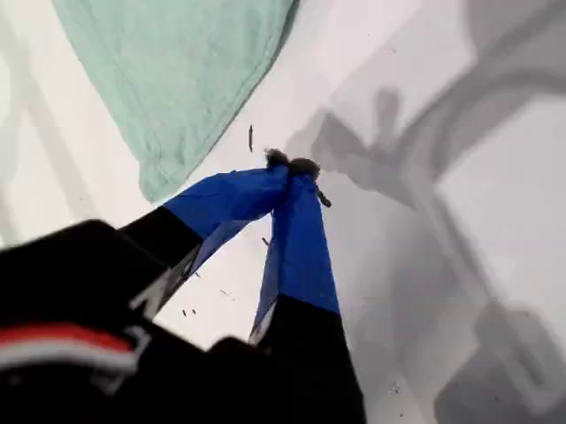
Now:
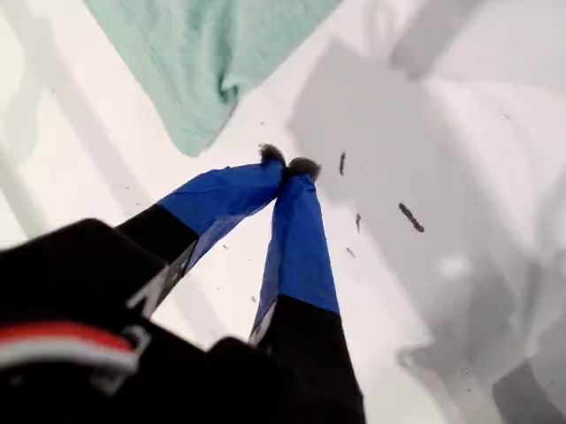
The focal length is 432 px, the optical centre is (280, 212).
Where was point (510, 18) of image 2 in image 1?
out of view
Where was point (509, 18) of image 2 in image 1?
out of view
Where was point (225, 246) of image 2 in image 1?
hidden
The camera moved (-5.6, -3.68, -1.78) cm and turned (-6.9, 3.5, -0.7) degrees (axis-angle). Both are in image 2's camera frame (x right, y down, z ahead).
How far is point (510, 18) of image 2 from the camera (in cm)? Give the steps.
Same point in image 1: out of view, so can't triangulate
Depth ≈ 15.4 cm
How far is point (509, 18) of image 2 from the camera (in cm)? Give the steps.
Same point in image 1: out of view, so can't triangulate
Depth ≈ 15.4 cm
